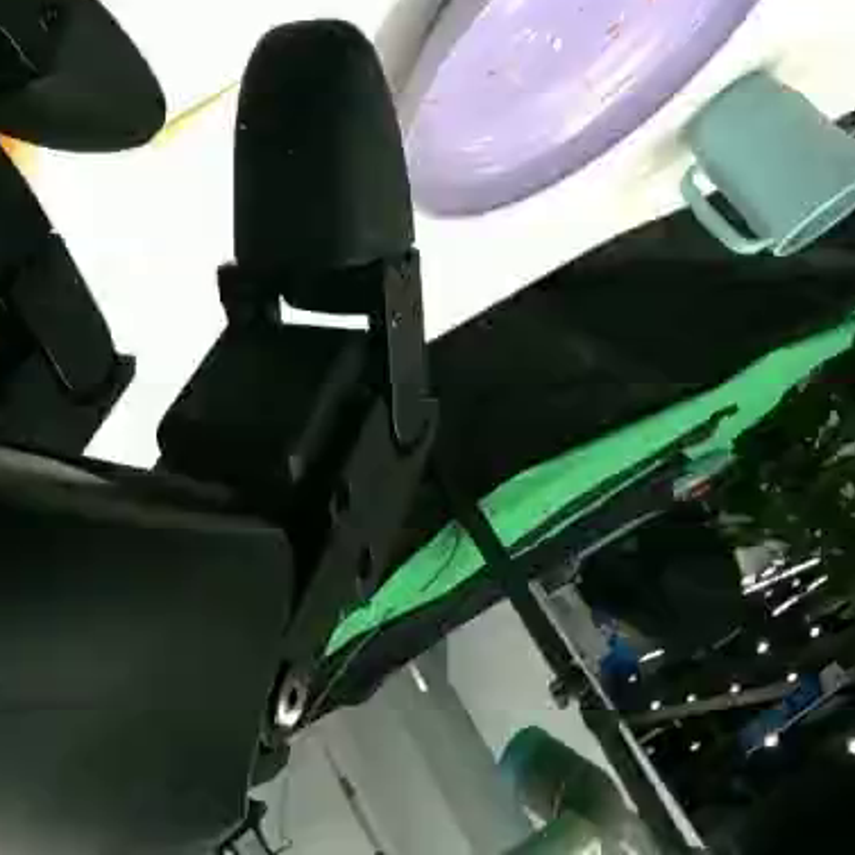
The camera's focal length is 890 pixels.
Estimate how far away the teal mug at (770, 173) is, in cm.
54.9
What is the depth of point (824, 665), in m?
5.36
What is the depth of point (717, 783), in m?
5.47
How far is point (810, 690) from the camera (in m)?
5.43
